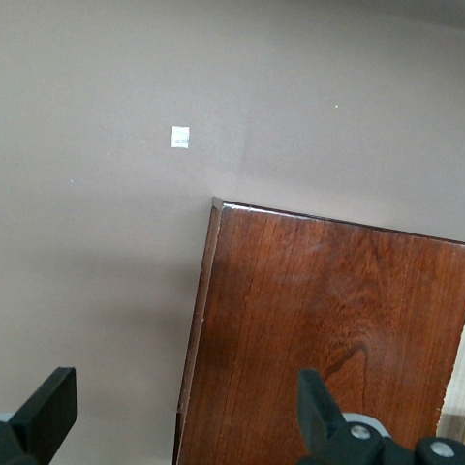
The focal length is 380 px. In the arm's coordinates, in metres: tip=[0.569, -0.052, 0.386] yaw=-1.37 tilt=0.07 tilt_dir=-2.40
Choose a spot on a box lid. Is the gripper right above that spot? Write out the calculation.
Box lid: at (323, 329)
Where the gripper would land: (193, 239)
Gap right in the picture ≈ 0.123 m
Gap up in the picture ≈ -0.056 m
Picture right, in the arm's axes = (cos(yaw), sin(yaw)) = (cos(-1.37), sin(-1.37)) = (0.199, -0.980)
Picture up, in the arm's axes = (-sin(yaw), cos(yaw)) = (0.980, 0.199)
Move = gap right * picture right + gap up * picture up = 0.123 * (0.199, -0.980) + (-0.056) * (0.980, 0.199) = (-0.030, -0.132) m
New position = tip + move = (0.569, -0.052) + (-0.030, -0.132) = (0.539, -0.184) m
Length of the move = sqrt((-0.030)^2 + (-0.132)^2) = 0.135 m
Lined up (within 0.02 m)? 0.135 >= 0.02, so no
